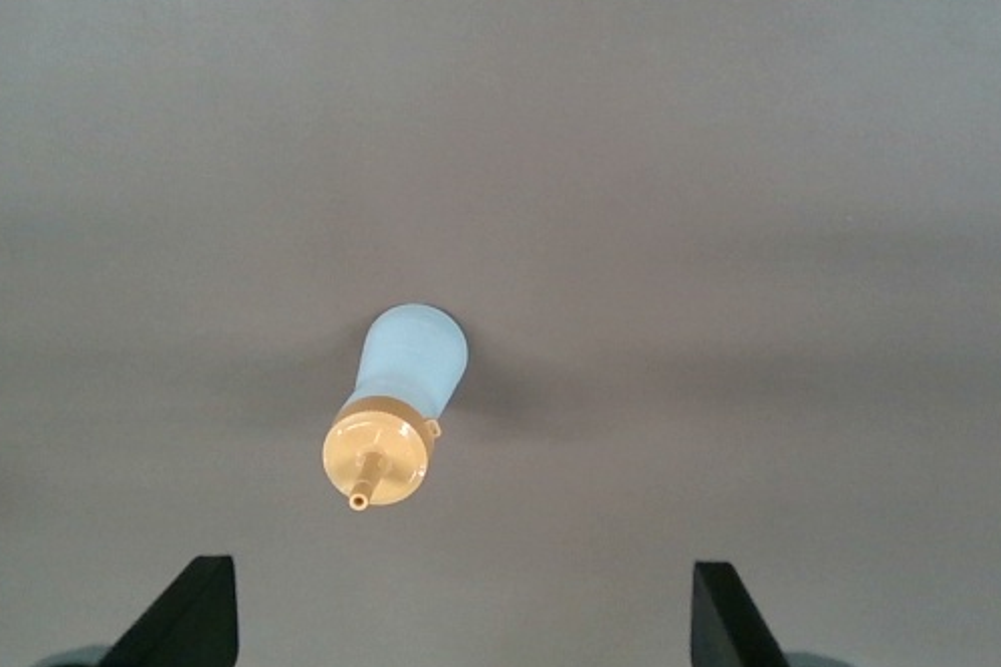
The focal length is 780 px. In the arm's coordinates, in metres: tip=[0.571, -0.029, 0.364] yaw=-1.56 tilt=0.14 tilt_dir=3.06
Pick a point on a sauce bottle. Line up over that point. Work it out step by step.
Sauce bottle: at (398, 408)
Spot straight below the gripper: (506, 246)
Error right in the image ≈ -0.052 m
Error up in the image ≈ -0.055 m
Image right, in the arm's axes = (cos(yaw), sin(yaw)) = (cos(-1.56), sin(-1.56)) = (0.011, -1.000)
Image up, in the arm's axes = (-sin(yaw), cos(yaw)) = (1.000, 0.011)
Move = error right × image right + error up × image up = -0.052 × (0.011, -1.000) + (-0.055) × (1.000, 0.011) = (-0.056, 0.051) m
Goal = tip + move = (0.571, -0.029) + (-0.056, 0.051) = (0.515, 0.022) m
Distance to move = √((-0.056)² + 0.051²) = 0.076 m
Already lined up (within 0.02 m)? 0.076 ≥ 0.02, so no
